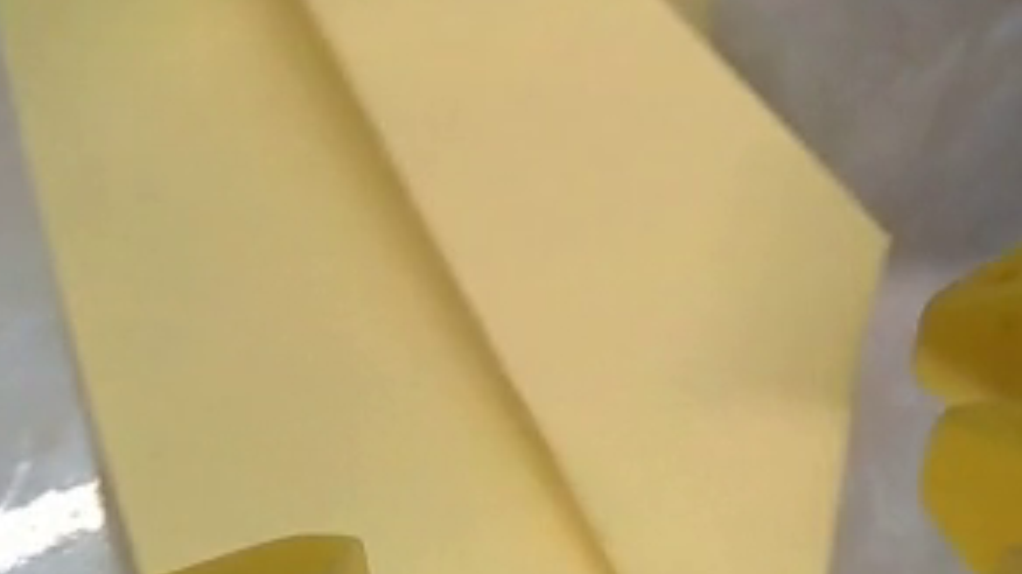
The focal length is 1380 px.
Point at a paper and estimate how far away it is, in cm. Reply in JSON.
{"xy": [502, 302], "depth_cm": 15.8}
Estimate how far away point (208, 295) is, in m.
0.144
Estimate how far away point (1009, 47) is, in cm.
25.8
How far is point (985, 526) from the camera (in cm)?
16.1
